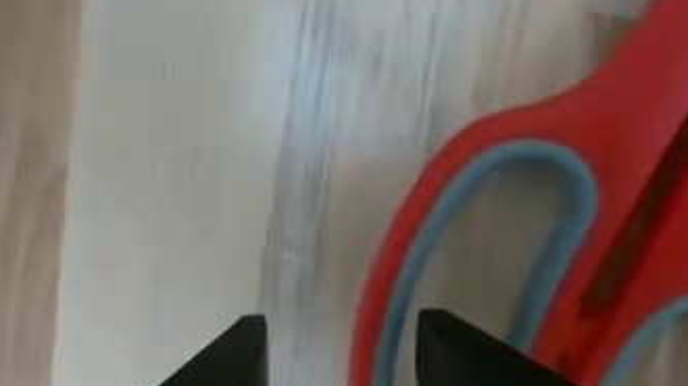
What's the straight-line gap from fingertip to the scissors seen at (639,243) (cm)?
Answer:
Approx. 4.8 centimetres.
